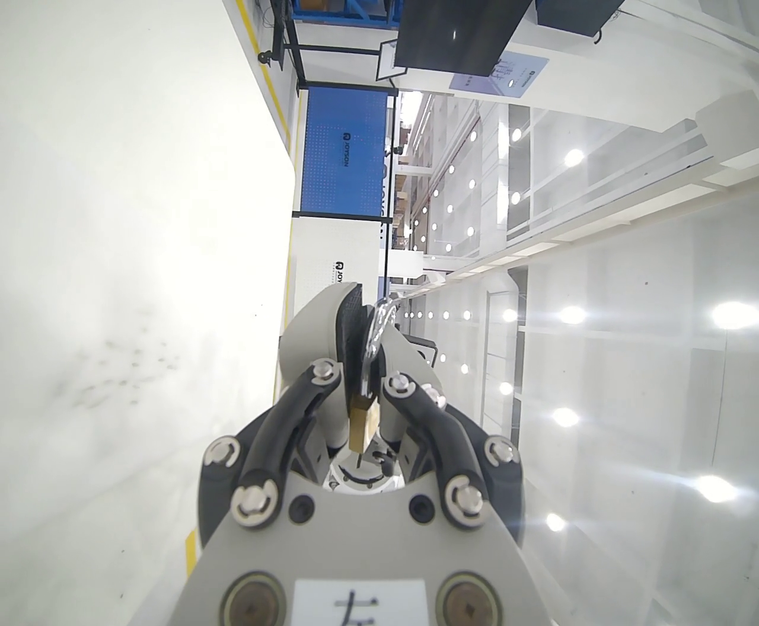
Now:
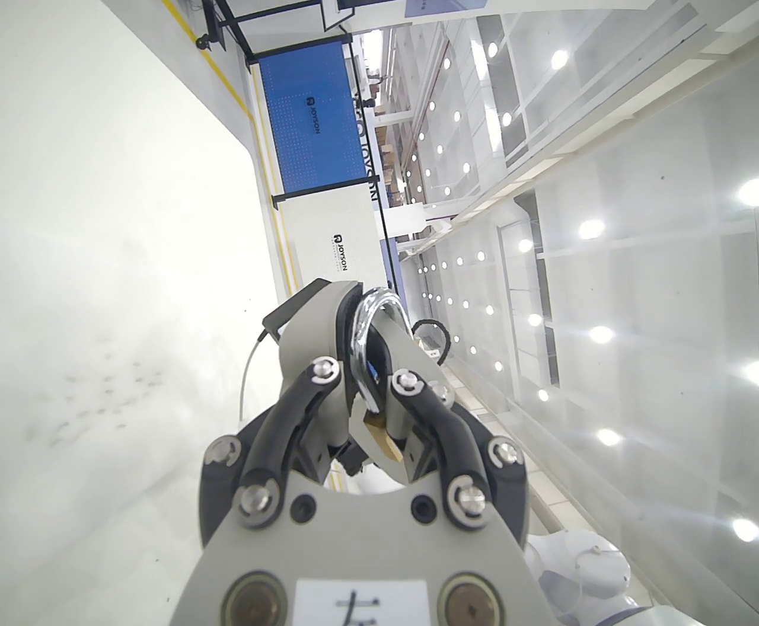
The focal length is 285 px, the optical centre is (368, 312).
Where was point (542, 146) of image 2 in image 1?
[542, 229]
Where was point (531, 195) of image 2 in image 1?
[524, 271]
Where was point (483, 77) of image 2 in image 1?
[503, 157]
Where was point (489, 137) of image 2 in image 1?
[496, 210]
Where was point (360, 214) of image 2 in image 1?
[365, 248]
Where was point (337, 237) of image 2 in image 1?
[338, 264]
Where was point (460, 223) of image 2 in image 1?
[454, 279]
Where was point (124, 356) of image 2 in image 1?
[156, 333]
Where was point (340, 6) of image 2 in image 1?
[396, 63]
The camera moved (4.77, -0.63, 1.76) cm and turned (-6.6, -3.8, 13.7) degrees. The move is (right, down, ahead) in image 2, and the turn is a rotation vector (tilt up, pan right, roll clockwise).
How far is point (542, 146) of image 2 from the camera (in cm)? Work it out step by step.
Match in image 1: (542, 229)
Lens distortion: too large to triangulate
Depth ≈ 406.4 cm
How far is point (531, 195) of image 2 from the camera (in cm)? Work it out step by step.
Match in image 1: (524, 271)
Lens distortion: small
Corrected for the turn = (524, 271) rotated by (6.6, 3.8, -13.7) degrees = (535, 194)
Disparity in x = 535 - 531 = 4 px, too small to triangulate
Depth ≈ 500.8 cm
